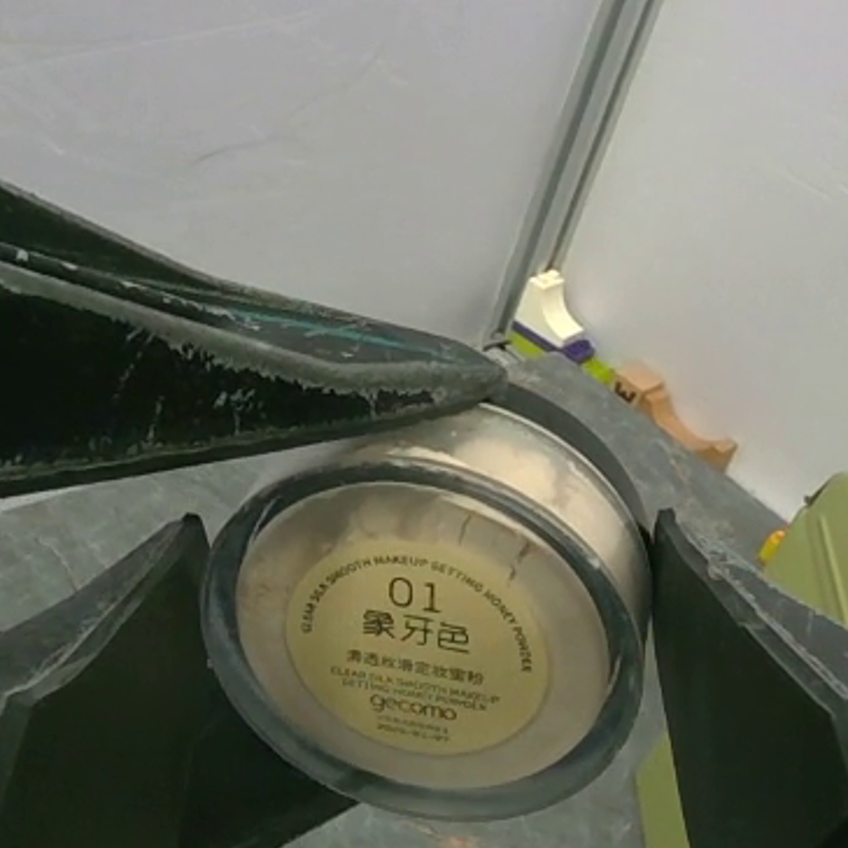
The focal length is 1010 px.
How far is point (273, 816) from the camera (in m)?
0.146
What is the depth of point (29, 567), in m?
0.480
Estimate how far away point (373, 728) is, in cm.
13.9
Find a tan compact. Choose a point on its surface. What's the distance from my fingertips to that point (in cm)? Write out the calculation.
Where the fingertips would meet: at (433, 543), depth ≈ 15.0 cm
Tan compact: at (425, 588), depth ≈ 12.9 cm
Forward = object depth - fingertip depth = 12.9 - 15.0 = -2.1 cm
Right of the fingertips ≈ -0.1 cm
Down from the fingertips ≈ 0.4 cm
Straight-line distance = √(forward² + right² + down²) = √((-2.1)² + (-0.1)² + 0.4²) = 2.1 cm
